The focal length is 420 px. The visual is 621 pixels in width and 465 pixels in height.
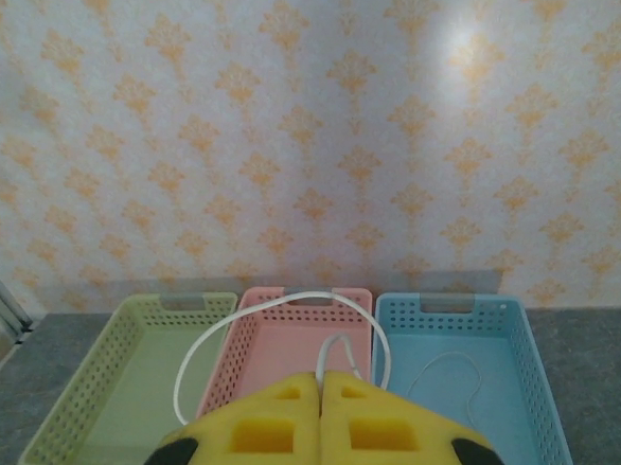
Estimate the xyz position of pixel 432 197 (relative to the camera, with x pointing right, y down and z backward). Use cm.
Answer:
(17.4, -4.9, -58.3)

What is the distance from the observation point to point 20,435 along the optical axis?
629mm

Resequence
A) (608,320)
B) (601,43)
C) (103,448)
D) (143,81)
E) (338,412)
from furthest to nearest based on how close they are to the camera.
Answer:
(608,320) > (103,448) > (143,81) > (601,43) > (338,412)

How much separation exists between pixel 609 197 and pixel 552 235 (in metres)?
0.09

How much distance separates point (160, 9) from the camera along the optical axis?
481 millimetres

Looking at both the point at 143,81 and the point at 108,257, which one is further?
the point at 108,257

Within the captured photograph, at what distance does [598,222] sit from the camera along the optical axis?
57.1cm

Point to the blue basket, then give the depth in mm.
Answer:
[489,302], 601 mm

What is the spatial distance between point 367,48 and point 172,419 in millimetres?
572

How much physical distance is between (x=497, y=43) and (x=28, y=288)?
89.7 centimetres

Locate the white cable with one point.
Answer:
(280, 300)

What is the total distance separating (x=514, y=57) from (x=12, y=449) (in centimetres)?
85.8

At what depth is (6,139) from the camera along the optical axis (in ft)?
2.02

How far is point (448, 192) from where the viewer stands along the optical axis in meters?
0.57

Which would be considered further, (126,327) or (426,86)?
(126,327)

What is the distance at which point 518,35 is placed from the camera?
1.468 feet

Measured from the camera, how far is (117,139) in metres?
0.59

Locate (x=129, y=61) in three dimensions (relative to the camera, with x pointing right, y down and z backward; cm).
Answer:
(-22.6, -21.3, -52.3)

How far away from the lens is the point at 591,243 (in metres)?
0.59
